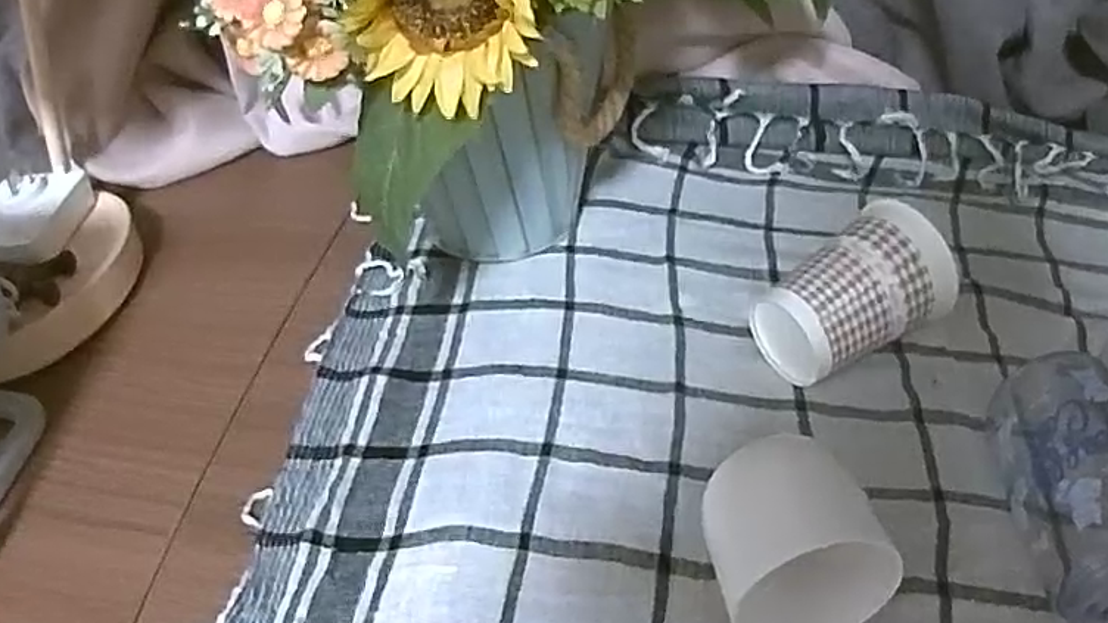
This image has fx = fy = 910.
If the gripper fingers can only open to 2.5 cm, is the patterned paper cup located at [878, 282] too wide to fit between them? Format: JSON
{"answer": true}
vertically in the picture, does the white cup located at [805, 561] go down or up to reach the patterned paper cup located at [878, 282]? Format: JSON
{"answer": "up"}
